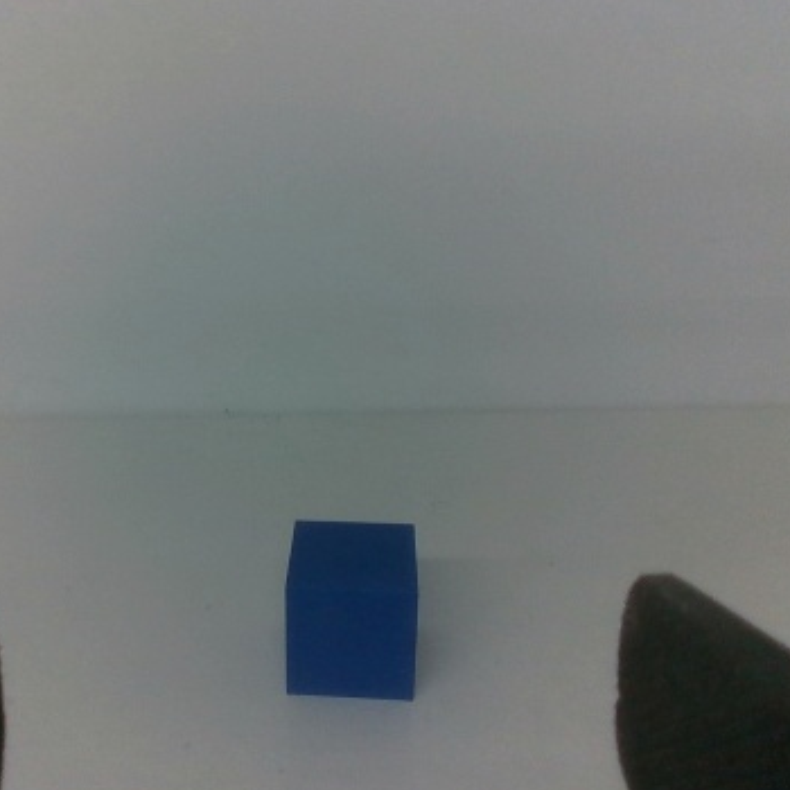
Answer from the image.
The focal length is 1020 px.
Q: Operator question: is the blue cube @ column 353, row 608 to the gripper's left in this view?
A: nope
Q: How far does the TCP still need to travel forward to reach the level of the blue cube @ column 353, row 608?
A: 9 in
